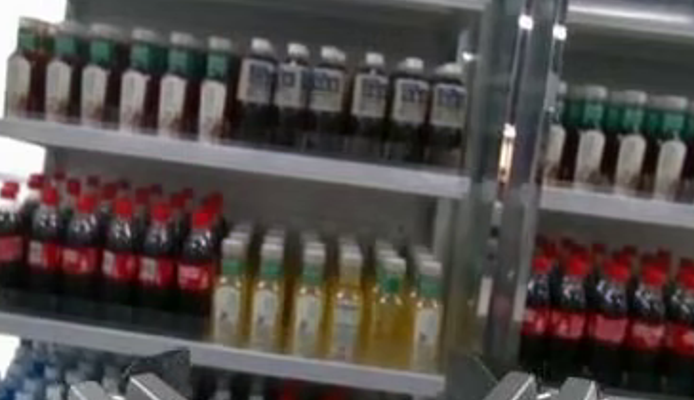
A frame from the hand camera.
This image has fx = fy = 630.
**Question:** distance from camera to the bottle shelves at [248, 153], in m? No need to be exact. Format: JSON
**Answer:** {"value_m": 1.11}

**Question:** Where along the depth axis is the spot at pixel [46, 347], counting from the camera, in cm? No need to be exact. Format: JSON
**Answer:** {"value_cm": 134}

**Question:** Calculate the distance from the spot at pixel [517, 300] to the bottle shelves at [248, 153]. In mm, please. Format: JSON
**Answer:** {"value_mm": 512}

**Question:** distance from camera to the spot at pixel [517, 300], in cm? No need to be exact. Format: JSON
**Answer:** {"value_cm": 102}

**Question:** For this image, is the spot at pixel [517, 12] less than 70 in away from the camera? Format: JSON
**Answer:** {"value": true}

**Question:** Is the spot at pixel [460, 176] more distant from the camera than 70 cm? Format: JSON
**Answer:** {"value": true}

